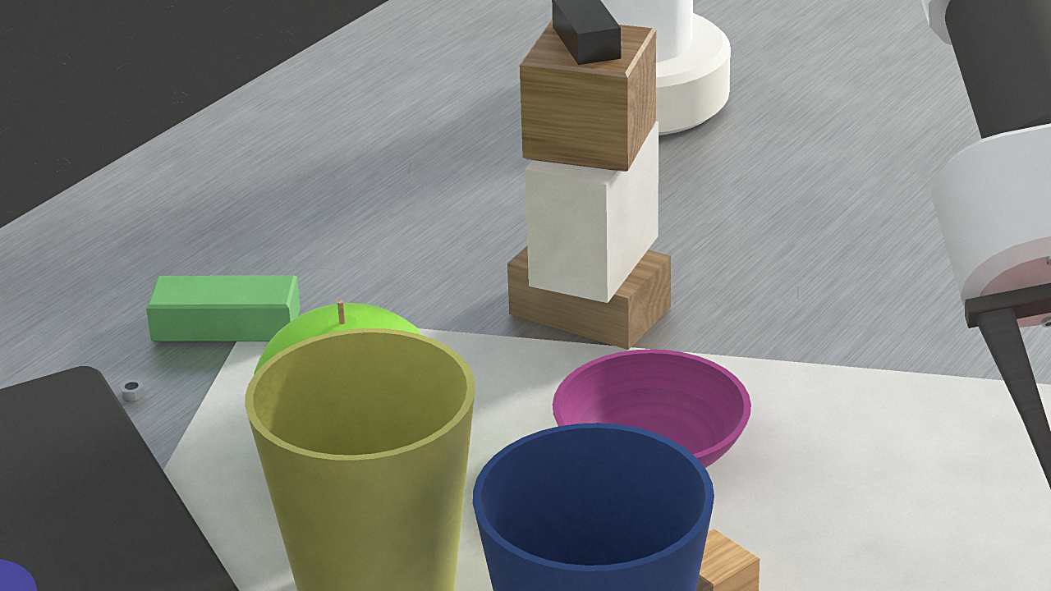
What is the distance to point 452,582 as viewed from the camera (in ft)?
2.715

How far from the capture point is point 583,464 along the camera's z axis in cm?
78.9

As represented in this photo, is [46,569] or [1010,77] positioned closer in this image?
[1010,77]

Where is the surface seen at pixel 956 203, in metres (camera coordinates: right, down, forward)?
(0.148, -0.031, 0.739)

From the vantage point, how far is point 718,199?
1100 millimetres

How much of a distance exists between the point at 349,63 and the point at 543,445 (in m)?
0.513

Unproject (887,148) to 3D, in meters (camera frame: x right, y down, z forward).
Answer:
(0.191, -0.078, 1.141)

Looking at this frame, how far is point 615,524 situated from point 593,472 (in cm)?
2.3

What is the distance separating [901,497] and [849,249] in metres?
0.199

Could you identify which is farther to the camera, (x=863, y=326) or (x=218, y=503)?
(x=863, y=326)

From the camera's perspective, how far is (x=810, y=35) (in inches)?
49.58

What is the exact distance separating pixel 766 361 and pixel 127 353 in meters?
0.294

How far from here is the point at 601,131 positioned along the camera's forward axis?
93.5 cm

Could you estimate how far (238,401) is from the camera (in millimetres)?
960

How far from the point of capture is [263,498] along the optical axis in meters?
0.900

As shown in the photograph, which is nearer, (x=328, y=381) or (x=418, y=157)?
(x=328, y=381)

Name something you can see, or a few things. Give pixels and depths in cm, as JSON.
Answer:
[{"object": "block", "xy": [587, 30], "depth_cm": 92.0}, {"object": "cube", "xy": [588, 102], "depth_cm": 92.9}]

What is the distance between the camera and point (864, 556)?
856 mm
